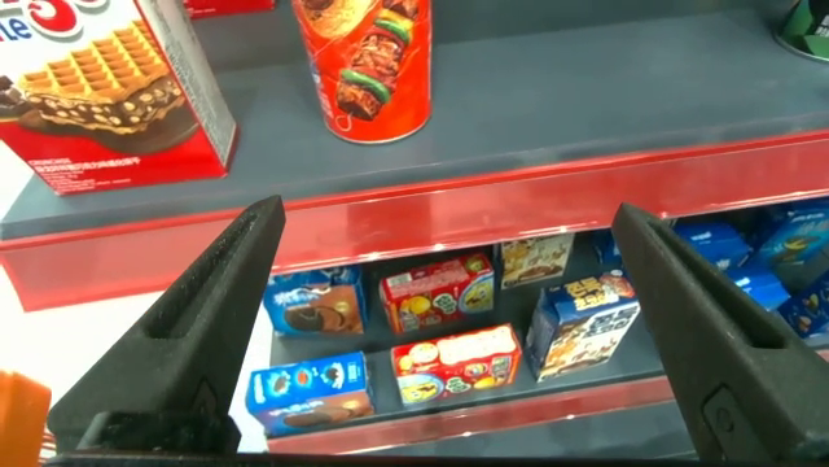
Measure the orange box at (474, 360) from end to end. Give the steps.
Real size ≈ 14.9 cm
Edges: (396, 377), (521, 351)
Apparent size = √((521 - 396)² + (377 - 351)²) = 128 px
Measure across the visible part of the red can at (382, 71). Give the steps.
Real size ≈ 6.3 cm
Edges: (312, 71), (429, 71)
Apparent size = 429 - 312 = 117 px
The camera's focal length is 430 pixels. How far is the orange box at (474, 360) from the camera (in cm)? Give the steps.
Depth = focal length · real size / apparent size = 430 · 14.9 / 128 = 50.1 cm
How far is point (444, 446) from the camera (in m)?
0.54
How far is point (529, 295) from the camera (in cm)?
61.4
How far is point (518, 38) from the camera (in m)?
0.32
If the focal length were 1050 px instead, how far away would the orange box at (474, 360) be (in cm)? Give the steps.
Depth = focal length · real size / apparent size = 1050 · 14.9 / 128 = 122.2 cm
